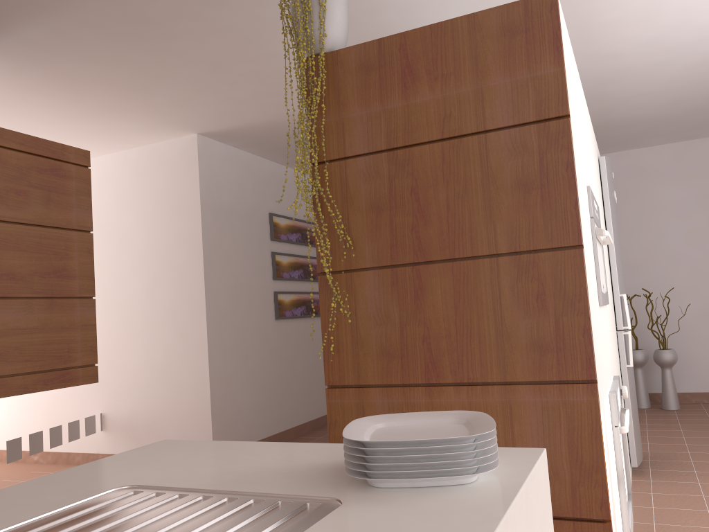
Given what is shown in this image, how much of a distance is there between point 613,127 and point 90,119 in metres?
4.18

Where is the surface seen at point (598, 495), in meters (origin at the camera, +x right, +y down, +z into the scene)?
(0.71, 0.67, 1.78)

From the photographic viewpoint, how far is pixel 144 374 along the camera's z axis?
15.6ft

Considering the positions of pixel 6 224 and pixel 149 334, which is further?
pixel 149 334

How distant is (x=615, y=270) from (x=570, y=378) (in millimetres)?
2043

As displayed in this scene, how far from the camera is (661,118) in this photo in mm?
5120

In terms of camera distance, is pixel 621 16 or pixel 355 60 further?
pixel 621 16

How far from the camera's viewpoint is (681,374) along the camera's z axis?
5856 millimetres

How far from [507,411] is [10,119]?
3770mm

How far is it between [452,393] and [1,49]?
279 cm

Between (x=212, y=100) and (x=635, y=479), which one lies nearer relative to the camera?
(x=635, y=479)

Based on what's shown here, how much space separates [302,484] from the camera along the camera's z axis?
91 centimetres

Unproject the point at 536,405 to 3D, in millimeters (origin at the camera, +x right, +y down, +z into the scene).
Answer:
(555, 424, 1867)

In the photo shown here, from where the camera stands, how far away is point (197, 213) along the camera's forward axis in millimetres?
4598

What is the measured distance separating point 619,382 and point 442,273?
1225 millimetres

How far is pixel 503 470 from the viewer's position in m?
0.91

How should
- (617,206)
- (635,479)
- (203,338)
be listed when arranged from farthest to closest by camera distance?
(617,206) > (203,338) > (635,479)

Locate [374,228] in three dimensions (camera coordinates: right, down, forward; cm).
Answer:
(7, -13, 212)

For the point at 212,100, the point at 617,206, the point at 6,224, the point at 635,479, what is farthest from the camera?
the point at 617,206

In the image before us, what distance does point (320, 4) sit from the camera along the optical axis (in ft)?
7.15

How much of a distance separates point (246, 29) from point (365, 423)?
2562mm

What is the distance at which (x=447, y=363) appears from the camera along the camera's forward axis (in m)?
1.99

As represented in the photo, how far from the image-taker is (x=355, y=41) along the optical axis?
327cm
